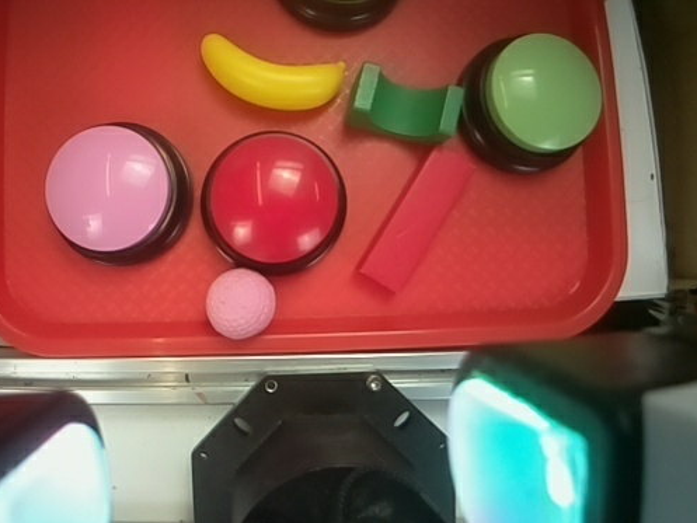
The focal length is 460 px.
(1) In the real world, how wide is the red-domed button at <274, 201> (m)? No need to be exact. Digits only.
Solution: 0.08
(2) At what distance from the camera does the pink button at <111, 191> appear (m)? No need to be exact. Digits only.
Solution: 0.25
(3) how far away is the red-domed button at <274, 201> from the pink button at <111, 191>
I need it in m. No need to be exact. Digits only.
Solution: 0.09
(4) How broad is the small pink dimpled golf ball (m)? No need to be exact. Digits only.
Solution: 0.04
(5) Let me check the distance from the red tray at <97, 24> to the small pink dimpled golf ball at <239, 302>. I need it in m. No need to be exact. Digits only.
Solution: 0.20
